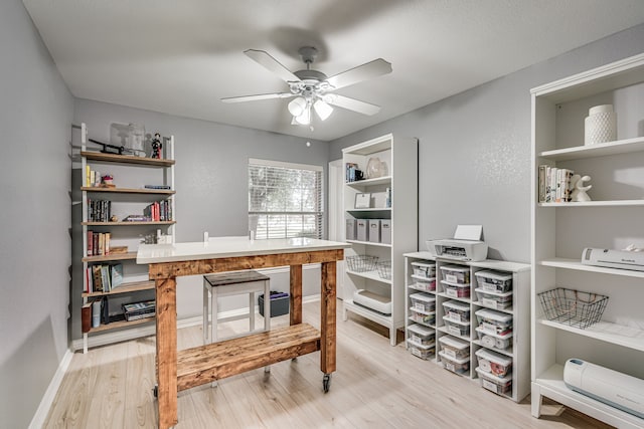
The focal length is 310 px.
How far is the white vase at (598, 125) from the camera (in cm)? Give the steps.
Opposite edges: (600, 105), (600, 143)
Actual span ~ 23.8 cm
Span in pixels = 143 - 105 = 38 px
Distance from the camera = focal length * actual span / span in pixels = 310 * 23.8 / 38 = 194.2 cm
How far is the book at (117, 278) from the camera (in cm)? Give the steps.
Opposite edges: (115, 264), (117, 286)
Actual span ~ 23.3 cm
Span in pixels = sqrt((117 - 115)**2 + (286 - 264)**2) = 22 px
Distance from the camera = focal length * actual span / span in pixels = 310 * 23.3 / 22 = 328.3 cm
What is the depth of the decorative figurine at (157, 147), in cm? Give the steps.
Opposite edges: (157, 132), (156, 158)
Actual span ~ 28.5 cm
Span in pixels = sqrt((157 - 156)**2 + (158 - 132)**2) = 26 px
Distance from the camera = focal length * actual span / span in pixels = 310 * 28.5 / 26 = 339.8 cm
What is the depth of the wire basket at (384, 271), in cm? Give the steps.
Opposite edges: (388, 260), (388, 280)
Actual span ~ 23.5 cm
Span in pixels = 280 - 260 = 20 px
Distance from the camera = focal length * actual span / span in pixels = 310 * 23.5 / 20 = 364.2 cm
